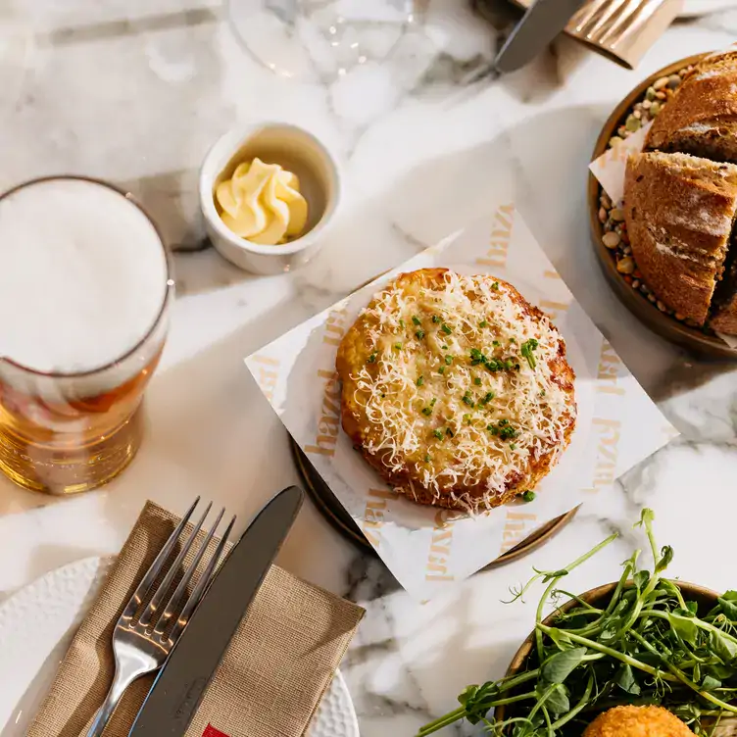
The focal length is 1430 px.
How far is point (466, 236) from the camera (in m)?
0.674
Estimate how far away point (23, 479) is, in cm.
64.5
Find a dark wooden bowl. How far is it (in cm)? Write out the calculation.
Location: (596, 599)
Opposite edges: (508, 667), (710, 589)
Apparent size = √((710 − 508)² + (667 − 589)²) = 217 px
Actual size ≈ 9.6 cm
Depth = focal length × actual size / apparent size = 1430 × 9.6 / 217 = 63.3 cm
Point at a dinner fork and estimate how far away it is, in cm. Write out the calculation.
Location: (152, 624)
Opposite edges: (89, 736), (211, 503)
Apparent size = √((211 − 89)² + (736 − 503)²) = 263 px
Actual size ≈ 11.3 cm
Depth = focal length × actual size / apparent size = 1430 × 11.3 / 263 = 61.4 cm
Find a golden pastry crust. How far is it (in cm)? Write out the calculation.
Location: (456, 390)
Opposite edges: (375, 296), (536, 482)
Apparent size = √((536 − 375)² + (482 − 296)²) = 246 px
Actual size ≈ 10.8 cm
Depth = focal length × actual size / apparent size = 1430 × 10.8 / 246 = 62.8 cm
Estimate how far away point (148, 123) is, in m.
0.690
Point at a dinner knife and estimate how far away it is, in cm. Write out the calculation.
Location: (215, 621)
Opposite edges: (150, 735), (293, 486)
Apparent size = √((293 − 150)² + (735 − 486)²) = 287 px
Actual size ≈ 12.2 cm
Depth = focal length × actual size / apparent size = 1430 × 12.2 / 287 = 60.8 cm
